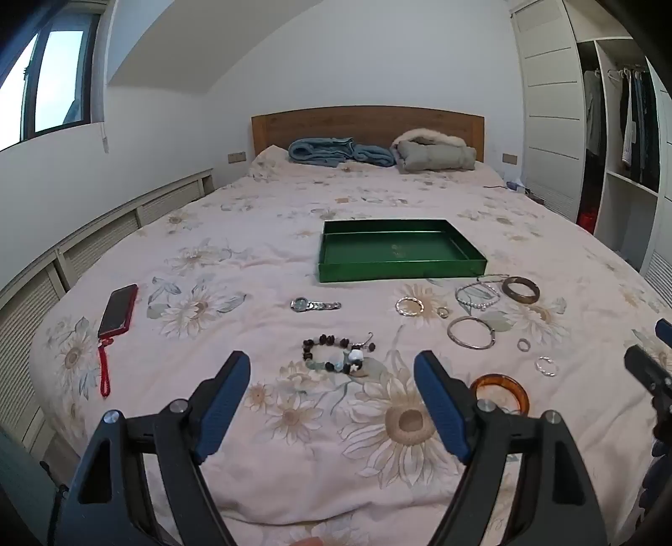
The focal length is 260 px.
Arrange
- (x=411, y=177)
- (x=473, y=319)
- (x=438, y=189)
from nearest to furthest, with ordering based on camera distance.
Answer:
(x=473, y=319) < (x=438, y=189) < (x=411, y=177)

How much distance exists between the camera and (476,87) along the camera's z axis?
1393mm

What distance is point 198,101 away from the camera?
1.534 m

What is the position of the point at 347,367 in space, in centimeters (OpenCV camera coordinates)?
(1.5, 9.4, 27.9)

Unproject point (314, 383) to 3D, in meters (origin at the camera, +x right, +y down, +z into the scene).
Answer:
(-0.020, 0.107, 0.262)

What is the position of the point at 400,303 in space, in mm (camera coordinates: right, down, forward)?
(96, 28, 365)

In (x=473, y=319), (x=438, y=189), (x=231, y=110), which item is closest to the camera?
(x=473, y=319)

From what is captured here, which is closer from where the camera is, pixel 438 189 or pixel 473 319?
pixel 473 319

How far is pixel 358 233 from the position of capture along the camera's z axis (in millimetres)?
600

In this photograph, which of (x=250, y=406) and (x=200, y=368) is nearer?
(x=250, y=406)

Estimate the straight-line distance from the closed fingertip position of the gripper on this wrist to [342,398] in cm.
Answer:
13.9

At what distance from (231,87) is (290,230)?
6.203ft

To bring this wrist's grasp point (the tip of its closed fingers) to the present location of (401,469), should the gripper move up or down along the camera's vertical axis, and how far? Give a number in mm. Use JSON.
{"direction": "down", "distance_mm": 123}

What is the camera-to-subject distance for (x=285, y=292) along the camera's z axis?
41.5cm

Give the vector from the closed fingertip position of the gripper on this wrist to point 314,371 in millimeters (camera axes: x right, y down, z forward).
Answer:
(-21, 64, 146)

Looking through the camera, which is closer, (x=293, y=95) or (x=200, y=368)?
(x=200, y=368)

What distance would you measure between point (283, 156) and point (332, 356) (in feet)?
5.271

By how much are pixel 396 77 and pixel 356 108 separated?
42.7 centimetres

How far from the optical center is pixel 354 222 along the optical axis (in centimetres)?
59.1

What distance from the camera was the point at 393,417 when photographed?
0.215 meters

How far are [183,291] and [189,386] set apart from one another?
23.6 centimetres

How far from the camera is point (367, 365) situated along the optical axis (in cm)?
27.8

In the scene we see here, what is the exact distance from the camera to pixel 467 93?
144.1 cm

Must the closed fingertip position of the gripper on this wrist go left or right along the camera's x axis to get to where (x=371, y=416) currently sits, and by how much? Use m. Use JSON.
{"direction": "right", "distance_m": 0.035}

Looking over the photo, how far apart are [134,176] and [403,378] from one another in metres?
1.675

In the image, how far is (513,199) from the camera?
3.194 ft

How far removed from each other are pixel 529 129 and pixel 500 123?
11.50 inches
